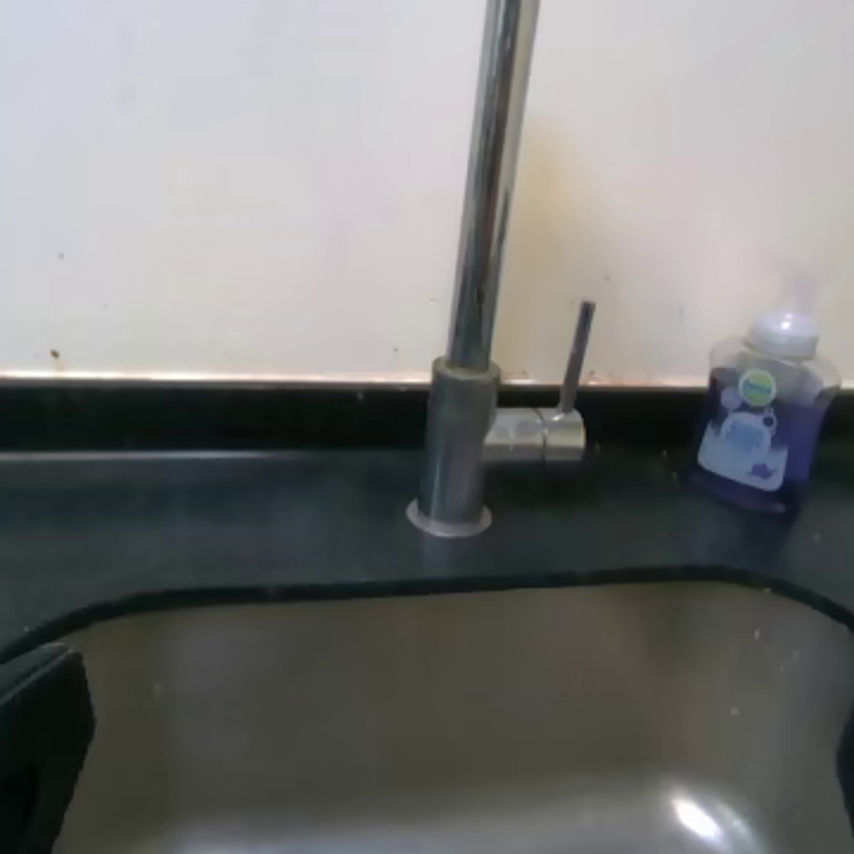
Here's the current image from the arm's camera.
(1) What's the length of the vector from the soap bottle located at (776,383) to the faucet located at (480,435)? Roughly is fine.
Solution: 196 millimeters
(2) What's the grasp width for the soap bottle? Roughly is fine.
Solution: 74 millimeters
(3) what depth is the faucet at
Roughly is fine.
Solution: 418 millimeters
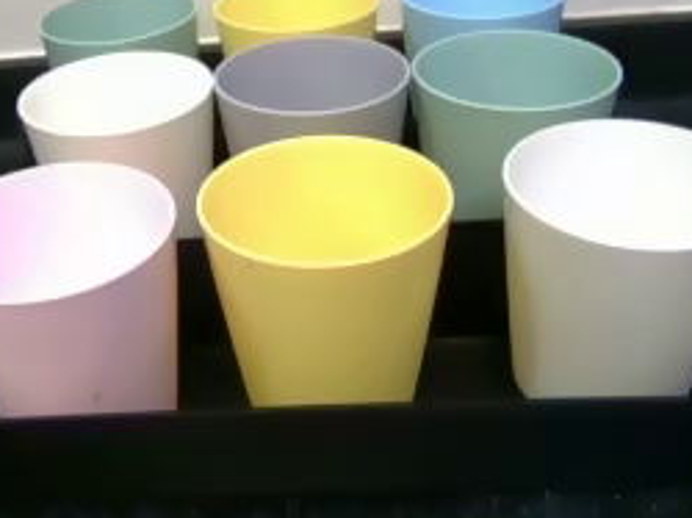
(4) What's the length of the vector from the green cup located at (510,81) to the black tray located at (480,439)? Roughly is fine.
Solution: 159 millimeters
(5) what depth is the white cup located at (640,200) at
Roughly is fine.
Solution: 274 millimeters
